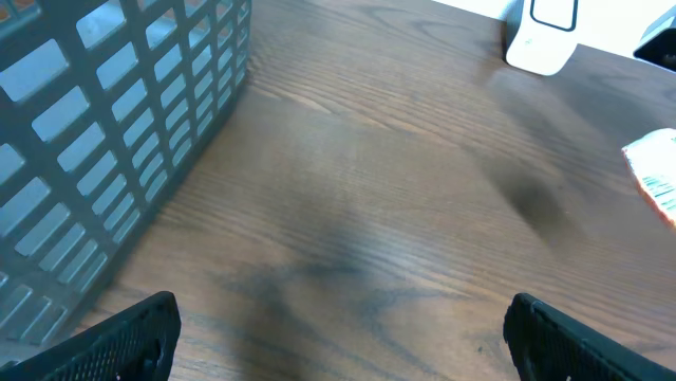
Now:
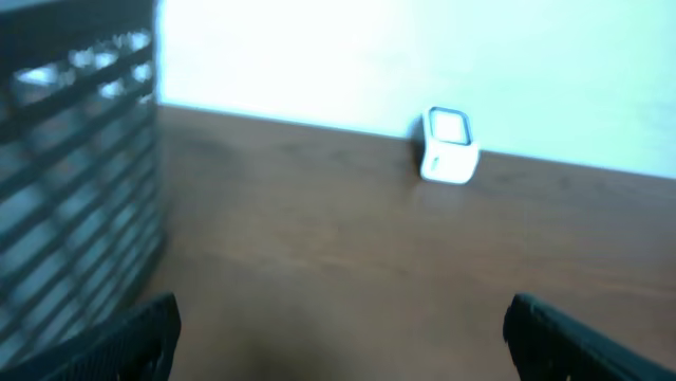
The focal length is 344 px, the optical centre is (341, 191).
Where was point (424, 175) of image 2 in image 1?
[508, 60]
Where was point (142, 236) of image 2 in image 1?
[235, 62]
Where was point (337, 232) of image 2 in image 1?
[408, 100]
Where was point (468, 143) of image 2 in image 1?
[570, 29]
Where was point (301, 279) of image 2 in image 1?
[368, 136]
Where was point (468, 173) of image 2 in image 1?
[558, 65]
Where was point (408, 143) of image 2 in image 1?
[499, 23]
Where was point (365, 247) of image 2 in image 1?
[434, 119]
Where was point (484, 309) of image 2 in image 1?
[538, 196]
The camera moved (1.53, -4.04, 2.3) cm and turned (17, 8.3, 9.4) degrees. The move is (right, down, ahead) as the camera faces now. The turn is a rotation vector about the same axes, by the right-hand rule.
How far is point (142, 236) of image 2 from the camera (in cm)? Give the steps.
Match in image 1: (235, 62)
Lens distortion: small
Corrected for the turn = (235, 62) rotated by (-17, -8.3, -9.4) degrees = (174, 188)
Parallax in y = 188 − 236 = -48 px
Pixels from centre = 188 − 191 = -3 px
Depth = (focal length × move down − pixels from centre × move ahead) / parallax = (344 × (-4.04) − (-3) × 2.3) / (-48) = (-1389.76 − (-6.9)) / (-48) = -1382.86 / (-48) = 28.8 cm
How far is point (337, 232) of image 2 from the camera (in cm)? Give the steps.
Match in image 1: (408, 100)
Lens distortion: small
Corrected for the turn = (408, 100) rotated by (-17, -8.3, -9.4) degrees = (349, 199)
Parallax in y = 199 − 232 = -33 px
Pixels from centre = 199 − 191 = 8 px
Depth = (focal length × move down − pixels from centre × move ahead) / parallax = (344 × (-4.04) − 8 × 2.3) / (-33) = (-1389.76 − 18.4) / (-33) = -1408.16 / (-33) = 42.7 cm
